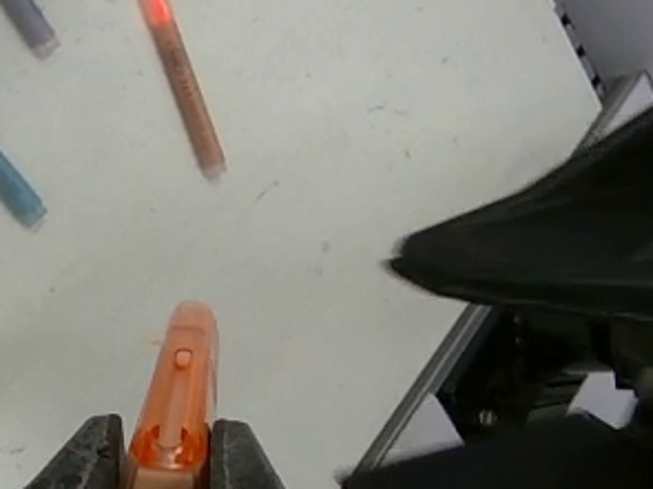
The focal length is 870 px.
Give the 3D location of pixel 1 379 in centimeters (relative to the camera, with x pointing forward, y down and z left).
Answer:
(36.0, 5.8, 14.1)

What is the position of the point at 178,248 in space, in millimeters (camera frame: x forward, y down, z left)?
(439, 2, 76)

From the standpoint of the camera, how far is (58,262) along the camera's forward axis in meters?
0.390

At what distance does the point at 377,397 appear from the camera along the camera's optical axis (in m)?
0.522

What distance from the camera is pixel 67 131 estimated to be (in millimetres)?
406

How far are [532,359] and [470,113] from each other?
0.173m

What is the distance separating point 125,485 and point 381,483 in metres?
0.073

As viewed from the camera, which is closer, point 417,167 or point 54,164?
point 54,164

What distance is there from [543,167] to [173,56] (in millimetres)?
335

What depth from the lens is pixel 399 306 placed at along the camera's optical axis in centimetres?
54.8

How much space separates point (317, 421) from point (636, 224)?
349 millimetres

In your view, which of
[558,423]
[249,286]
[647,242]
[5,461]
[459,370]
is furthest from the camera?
[459,370]

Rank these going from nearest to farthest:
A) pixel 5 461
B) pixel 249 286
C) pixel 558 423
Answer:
1. pixel 558 423
2. pixel 5 461
3. pixel 249 286

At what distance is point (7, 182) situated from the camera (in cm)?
37.2

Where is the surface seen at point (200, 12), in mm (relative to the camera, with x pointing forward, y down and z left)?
(474, -123, 68)

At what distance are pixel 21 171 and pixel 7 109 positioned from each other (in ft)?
0.094

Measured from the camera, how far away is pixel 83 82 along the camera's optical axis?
416 mm

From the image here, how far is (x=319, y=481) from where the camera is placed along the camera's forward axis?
48.0 cm

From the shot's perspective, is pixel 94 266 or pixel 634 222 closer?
pixel 634 222

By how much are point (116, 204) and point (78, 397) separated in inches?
3.76

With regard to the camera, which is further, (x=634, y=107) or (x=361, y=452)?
(x=634, y=107)

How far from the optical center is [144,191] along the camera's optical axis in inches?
16.93

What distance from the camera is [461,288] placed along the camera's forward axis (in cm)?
14.5
